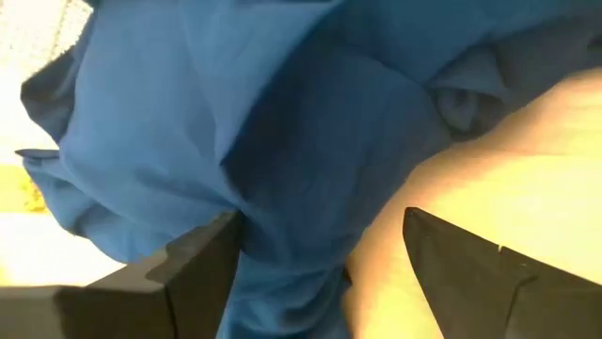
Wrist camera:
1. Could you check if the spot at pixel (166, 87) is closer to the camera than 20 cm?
yes
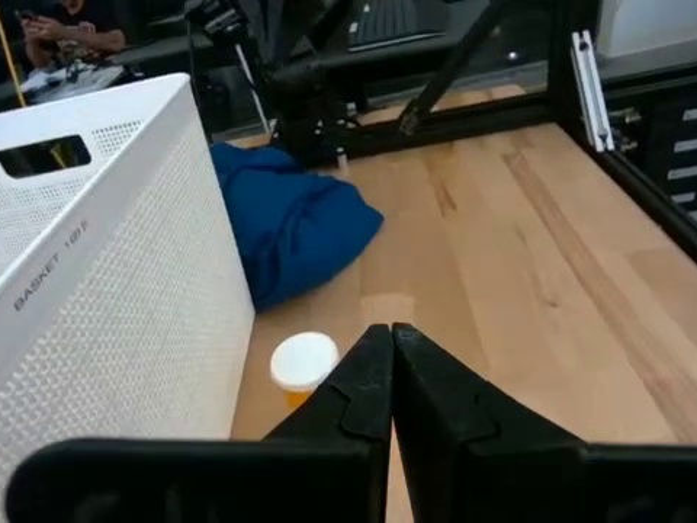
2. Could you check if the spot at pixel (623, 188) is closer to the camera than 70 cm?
yes
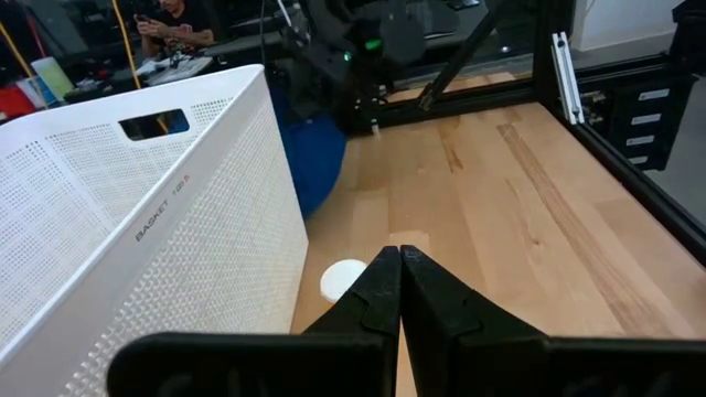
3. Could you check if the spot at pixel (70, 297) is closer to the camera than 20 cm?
yes
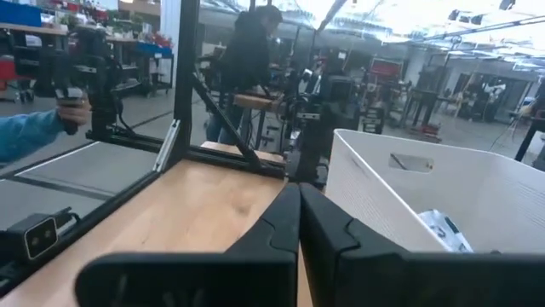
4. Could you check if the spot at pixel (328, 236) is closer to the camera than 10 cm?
yes
